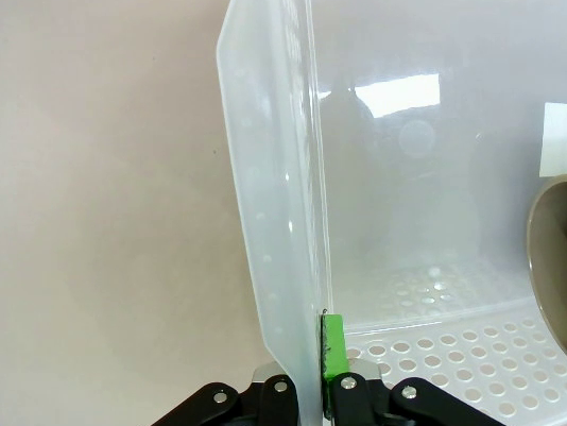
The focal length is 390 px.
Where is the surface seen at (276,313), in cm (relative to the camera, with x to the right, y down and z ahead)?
(-0.2, 2.7, 10.0)

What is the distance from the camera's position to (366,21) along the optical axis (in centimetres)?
18.3

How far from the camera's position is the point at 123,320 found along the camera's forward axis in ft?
0.82

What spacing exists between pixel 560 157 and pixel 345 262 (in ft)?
0.52

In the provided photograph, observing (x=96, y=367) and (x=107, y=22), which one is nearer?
(x=107, y=22)

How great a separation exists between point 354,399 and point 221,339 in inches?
7.05

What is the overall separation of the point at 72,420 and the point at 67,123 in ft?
0.93

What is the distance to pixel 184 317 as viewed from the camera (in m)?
0.25

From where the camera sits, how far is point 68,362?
0.27 metres

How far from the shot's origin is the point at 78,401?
0.938 ft

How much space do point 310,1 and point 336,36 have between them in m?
0.02

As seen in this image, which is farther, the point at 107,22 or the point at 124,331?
the point at 124,331

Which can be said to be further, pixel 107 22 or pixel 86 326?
pixel 86 326

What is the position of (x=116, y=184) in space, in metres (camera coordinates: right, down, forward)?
(-0.100, -0.018, 0.216)

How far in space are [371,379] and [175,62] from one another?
0.18m

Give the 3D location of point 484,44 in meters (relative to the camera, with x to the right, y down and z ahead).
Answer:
(0.112, -0.097, 0.183)

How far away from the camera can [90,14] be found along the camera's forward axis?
0.593 ft

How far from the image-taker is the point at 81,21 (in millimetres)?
182

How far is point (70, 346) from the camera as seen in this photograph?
0.26 meters

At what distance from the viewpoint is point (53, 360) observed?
269 millimetres

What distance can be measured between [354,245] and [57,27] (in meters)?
0.22
